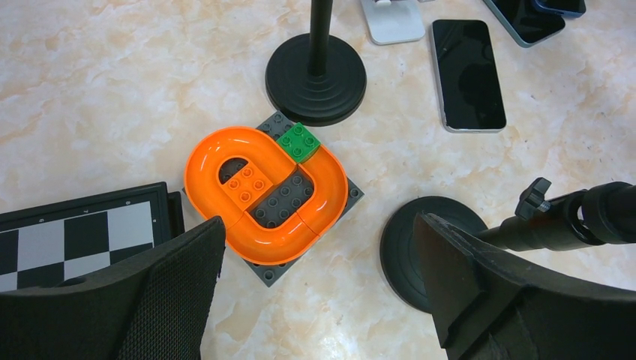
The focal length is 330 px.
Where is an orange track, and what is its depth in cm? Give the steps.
Position in the image: (266, 191)
Endpoints: (214, 131), (318, 239)
Span in pixels = √((318 - 214)² + (239 - 131)²) = 150 px
Real span ≈ 14.2 cm
Depth = focal length × real span / span in pixels = 330 × 14.2 / 150 = 31.2 cm
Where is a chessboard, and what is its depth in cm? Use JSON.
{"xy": [82, 232], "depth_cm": 27.0}
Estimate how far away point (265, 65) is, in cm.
37.1
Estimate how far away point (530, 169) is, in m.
0.351
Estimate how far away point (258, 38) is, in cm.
38.1
